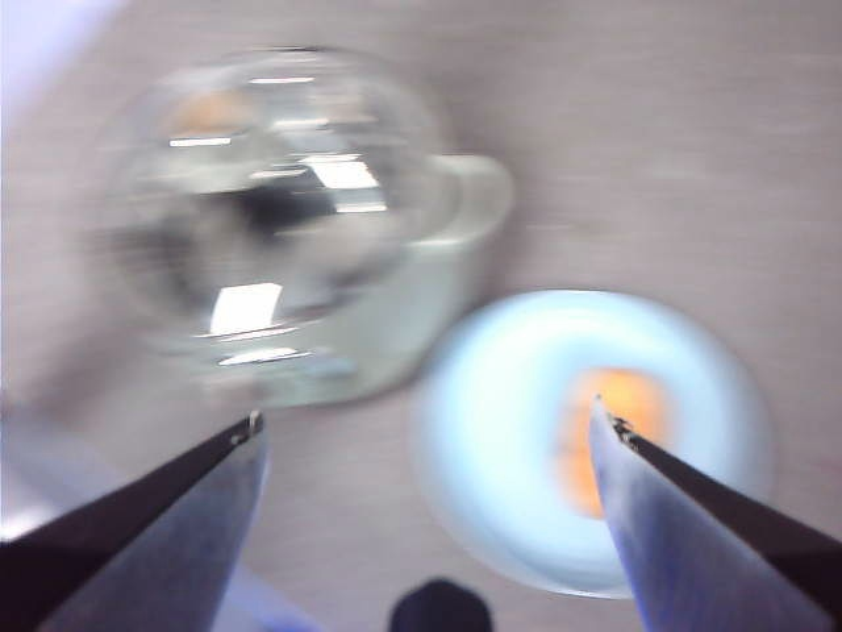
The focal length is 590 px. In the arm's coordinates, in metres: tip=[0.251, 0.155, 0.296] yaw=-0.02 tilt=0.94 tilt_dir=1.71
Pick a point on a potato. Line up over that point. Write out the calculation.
Potato: pixel (640, 400)
Spot straight below the gripper: (521, 588)
Offset right in the image: about 0.080 m
Offset up in the image: about 0.092 m
Image right, in the arm's axes = (cos(yaw), sin(yaw)) = (cos(-0.02), sin(-0.02)) = (1.000, -0.020)
Image up, in the arm's axes = (-sin(yaw), cos(yaw)) = (0.020, 1.000)
Move = offset right * image right + offset up * image up = 0.080 * (1.000, -0.020) + 0.092 * (0.020, 1.000) = (0.082, 0.090) m
Target = tip + move = (0.251, 0.155) + (0.082, 0.090) = (0.333, 0.245) m
Length of the move = sqrt(0.082^2 + 0.090^2) = 0.122 m
Lined up to begin with (within 0.02 m)? 0.122 >= 0.02, so no
